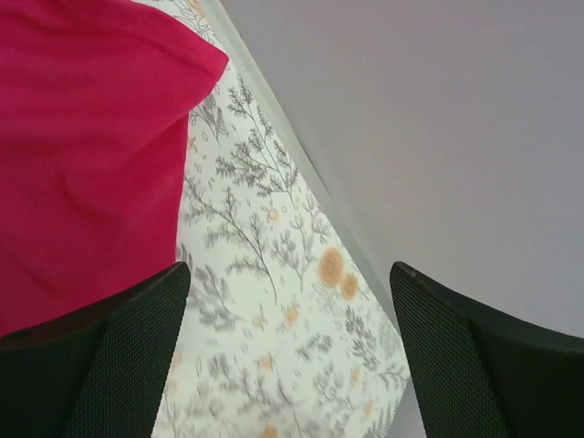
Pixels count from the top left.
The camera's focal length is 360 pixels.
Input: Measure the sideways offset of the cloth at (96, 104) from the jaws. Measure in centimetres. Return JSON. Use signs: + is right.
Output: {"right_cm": -10.7}
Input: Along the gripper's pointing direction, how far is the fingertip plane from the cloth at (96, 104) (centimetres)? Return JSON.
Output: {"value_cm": 9.3}
